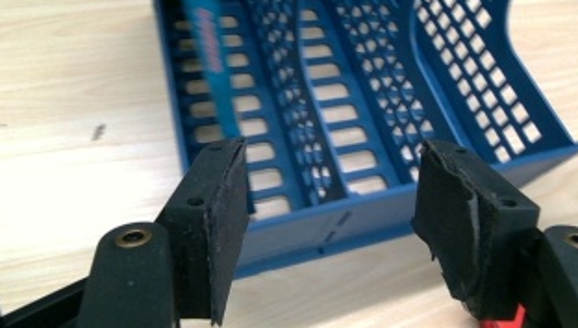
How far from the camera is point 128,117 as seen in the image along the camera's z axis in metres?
0.33

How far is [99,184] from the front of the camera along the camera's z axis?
29.7 cm

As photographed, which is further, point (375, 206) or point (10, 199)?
point (10, 199)

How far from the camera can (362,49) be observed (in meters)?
0.37

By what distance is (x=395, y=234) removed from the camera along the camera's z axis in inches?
12.06

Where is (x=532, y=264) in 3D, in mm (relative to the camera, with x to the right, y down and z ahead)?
(42, 17, 69)

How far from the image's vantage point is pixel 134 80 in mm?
340

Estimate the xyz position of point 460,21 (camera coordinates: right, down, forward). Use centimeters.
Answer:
(14.8, -12.3, 33.8)

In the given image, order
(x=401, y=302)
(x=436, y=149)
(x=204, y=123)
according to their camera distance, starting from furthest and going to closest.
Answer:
(x=204, y=123)
(x=401, y=302)
(x=436, y=149)

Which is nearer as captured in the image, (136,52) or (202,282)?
(202,282)

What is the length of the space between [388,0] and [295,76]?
0.10 metres

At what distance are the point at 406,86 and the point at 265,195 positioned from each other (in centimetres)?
13.5

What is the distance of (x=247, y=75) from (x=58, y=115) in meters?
0.15

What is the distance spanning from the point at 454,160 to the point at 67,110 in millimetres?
316

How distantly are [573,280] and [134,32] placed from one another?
381 millimetres

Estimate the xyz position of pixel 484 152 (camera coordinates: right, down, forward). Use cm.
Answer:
(16.9, -1.0, 34.2)

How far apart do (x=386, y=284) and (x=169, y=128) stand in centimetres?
20.5

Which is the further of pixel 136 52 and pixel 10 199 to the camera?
pixel 136 52

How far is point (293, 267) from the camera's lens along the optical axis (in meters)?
0.29

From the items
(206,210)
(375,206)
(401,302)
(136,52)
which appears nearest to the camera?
(206,210)

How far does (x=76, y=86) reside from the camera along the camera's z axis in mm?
330

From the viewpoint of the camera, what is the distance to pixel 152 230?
71 millimetres

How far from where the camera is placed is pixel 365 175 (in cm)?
32.7
